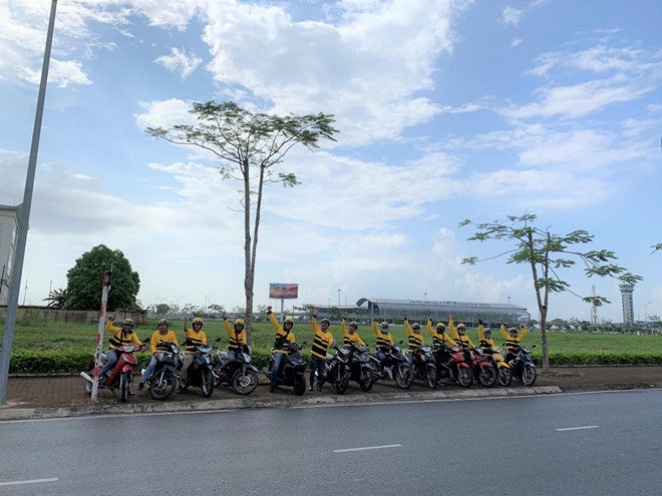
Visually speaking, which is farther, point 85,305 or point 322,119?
point 85,305

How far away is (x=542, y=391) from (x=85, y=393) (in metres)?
11.4

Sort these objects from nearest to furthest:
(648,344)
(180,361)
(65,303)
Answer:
(180,361) < (648,344) < (65,303)

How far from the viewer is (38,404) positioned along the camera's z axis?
9.49 meters

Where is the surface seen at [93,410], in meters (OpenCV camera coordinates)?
(-4.22, 2.89, 9.20)

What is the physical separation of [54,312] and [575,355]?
45.6 metres

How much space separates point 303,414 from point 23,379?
7.51 meters

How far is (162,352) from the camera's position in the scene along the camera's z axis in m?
10.1

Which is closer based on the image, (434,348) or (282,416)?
(282,416)

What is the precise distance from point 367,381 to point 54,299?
6840 cm

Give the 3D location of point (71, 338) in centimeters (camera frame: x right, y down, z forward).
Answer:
(-1542, 537, 3080)

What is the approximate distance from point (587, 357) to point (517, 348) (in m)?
9.58

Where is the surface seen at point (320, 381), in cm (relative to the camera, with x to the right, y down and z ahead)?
(-24, 310, 1202)

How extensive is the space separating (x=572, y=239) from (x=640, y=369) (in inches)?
332

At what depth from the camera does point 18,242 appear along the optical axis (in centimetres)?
976

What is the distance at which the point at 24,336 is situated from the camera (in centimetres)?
3131

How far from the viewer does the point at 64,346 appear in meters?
25.0

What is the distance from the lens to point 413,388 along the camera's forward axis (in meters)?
13.1

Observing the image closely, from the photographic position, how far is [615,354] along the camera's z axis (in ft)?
77.6

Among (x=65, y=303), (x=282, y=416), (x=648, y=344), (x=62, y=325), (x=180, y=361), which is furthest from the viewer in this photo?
(x=65, y=303)

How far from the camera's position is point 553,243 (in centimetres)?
1820

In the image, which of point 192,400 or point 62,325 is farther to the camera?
point 62,325

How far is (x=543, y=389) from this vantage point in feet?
47.0
